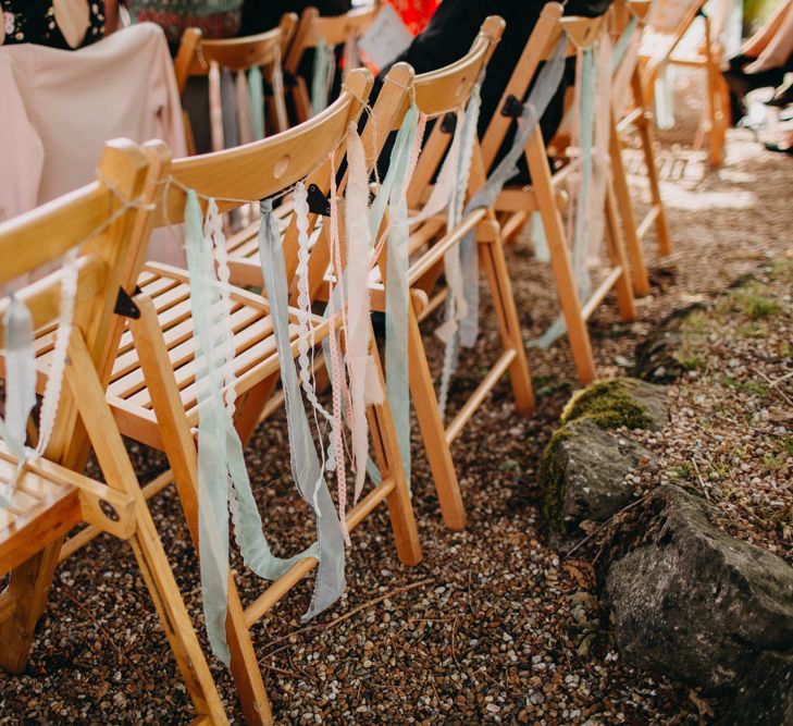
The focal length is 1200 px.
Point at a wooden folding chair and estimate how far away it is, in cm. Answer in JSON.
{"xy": [429, 257], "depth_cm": 181.2}
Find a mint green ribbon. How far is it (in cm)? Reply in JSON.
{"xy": [221, 448], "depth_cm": 146.9}
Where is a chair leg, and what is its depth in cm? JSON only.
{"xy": [560, 260], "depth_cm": 217.2}
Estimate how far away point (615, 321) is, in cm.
249.6
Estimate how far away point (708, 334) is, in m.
2.113
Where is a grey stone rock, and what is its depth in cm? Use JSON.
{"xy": [596, 452], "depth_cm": 181.3}
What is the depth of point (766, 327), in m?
2.070
